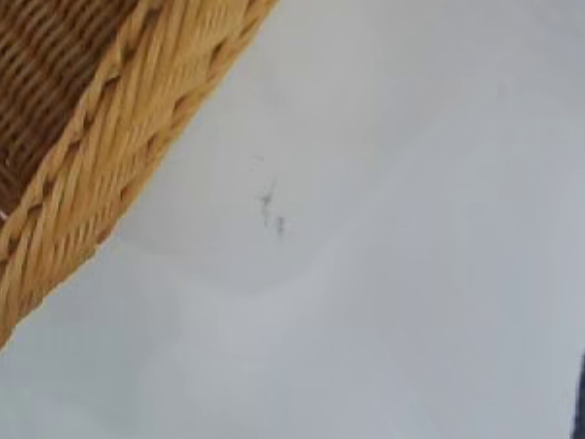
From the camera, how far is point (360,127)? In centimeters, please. roughly 29.2 cm
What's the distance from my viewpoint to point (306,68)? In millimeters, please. roughly 299 mm
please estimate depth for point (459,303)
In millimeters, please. roughly 284 mm
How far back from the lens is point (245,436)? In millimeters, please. roughly 337 mm
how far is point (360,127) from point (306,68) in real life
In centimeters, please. roughly 2.5 cm
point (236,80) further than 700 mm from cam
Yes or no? no
